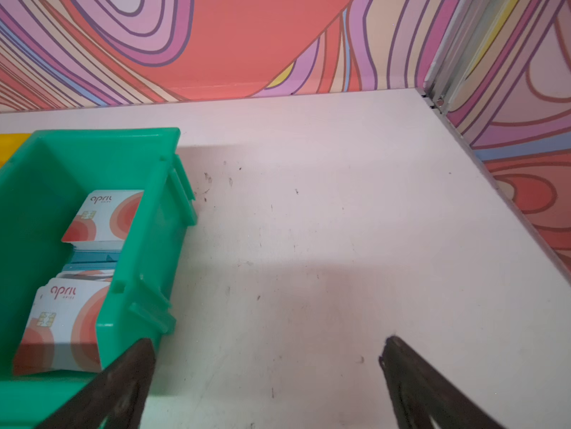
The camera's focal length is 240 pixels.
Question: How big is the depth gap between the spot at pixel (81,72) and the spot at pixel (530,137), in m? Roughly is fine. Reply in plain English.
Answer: It's 0.05 m deeper.

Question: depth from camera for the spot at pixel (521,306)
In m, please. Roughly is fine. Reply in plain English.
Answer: 0.19 m or so.

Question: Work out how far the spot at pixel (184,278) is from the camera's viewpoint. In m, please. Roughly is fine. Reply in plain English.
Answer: 0.20 m.

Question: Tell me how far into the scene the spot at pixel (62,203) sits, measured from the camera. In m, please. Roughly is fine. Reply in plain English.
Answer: It's 0.19 m away.

